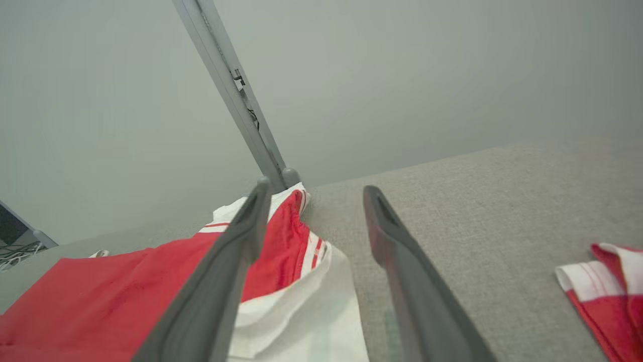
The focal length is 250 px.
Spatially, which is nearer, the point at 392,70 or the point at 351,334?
the point at 351,334

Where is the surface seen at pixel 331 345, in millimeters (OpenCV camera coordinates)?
(7, 108, 157)

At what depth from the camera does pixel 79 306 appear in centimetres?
24.8

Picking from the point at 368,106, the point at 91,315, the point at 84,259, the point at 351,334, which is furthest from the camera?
the point at 368,106

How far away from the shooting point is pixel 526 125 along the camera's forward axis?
1.766ft

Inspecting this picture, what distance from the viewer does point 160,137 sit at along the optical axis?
2.008 feet

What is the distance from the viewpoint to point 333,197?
30.4 centimetres

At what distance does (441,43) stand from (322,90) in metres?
0.249

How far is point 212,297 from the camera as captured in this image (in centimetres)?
6.1

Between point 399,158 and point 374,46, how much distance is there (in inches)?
10.51

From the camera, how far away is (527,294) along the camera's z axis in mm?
150

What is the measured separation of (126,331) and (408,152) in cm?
58.9

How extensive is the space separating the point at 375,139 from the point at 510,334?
0.494 m

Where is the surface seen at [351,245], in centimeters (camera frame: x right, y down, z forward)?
(2.8, 6.1, 22.5)

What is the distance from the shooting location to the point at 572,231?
175mm

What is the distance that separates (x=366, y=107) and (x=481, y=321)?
475mm

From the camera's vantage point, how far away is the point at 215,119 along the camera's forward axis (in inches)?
22.76

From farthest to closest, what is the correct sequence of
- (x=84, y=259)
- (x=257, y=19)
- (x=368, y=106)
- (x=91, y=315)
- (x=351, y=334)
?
(x=368, y=106)
(x=257, y=19)
(x=84, y=259)
(x=91, y=315)
(x=351, y=334)

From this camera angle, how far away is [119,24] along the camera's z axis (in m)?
0.473

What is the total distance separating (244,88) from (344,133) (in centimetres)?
24.8

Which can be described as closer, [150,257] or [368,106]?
[150,257]

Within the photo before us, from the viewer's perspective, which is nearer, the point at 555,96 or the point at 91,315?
the point at 91,315

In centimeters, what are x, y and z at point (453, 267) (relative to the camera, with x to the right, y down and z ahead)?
(9.8, 6.5, 18.0)
